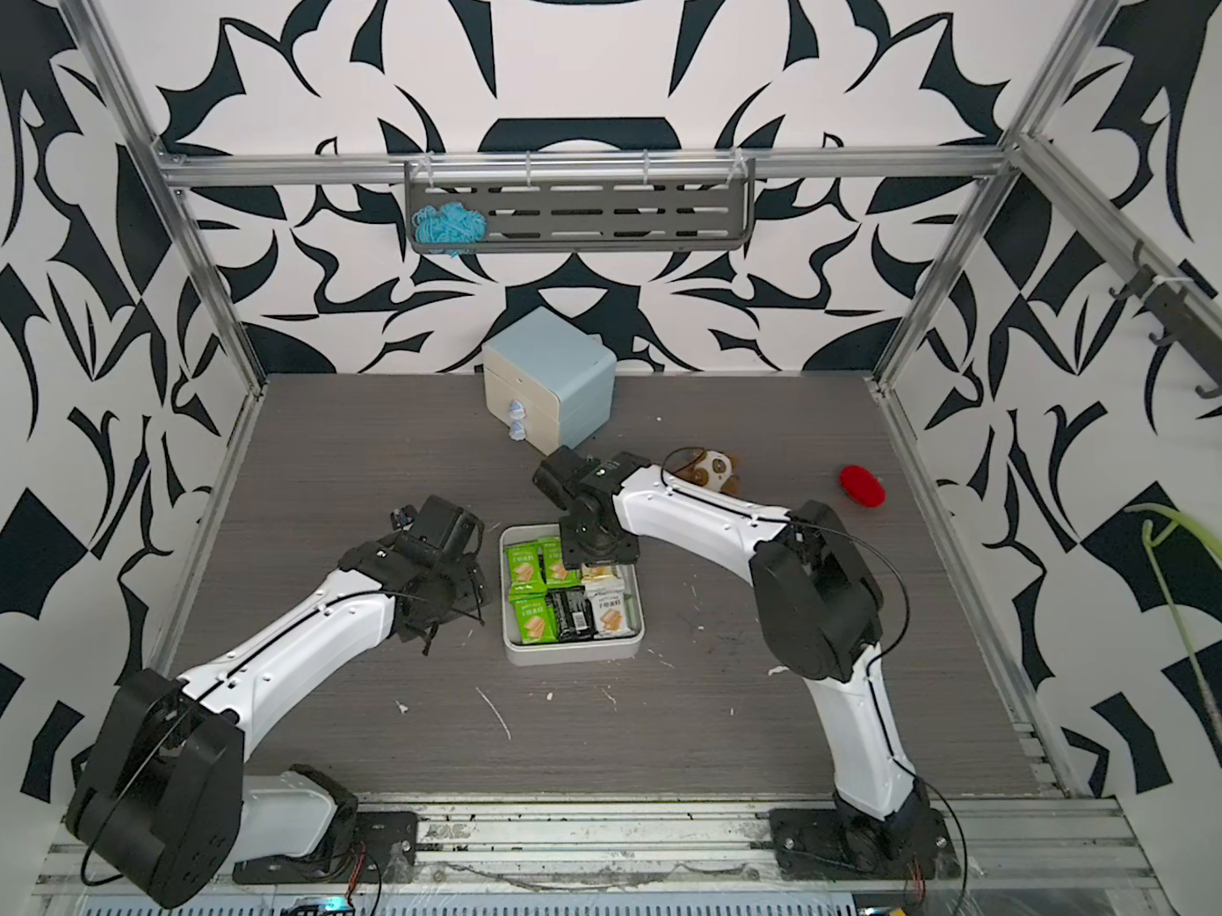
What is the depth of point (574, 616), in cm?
89.8
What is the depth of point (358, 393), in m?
1.25
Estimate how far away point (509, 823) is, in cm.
77.9
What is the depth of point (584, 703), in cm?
86.1
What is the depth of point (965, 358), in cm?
105.1
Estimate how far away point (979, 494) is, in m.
1.02
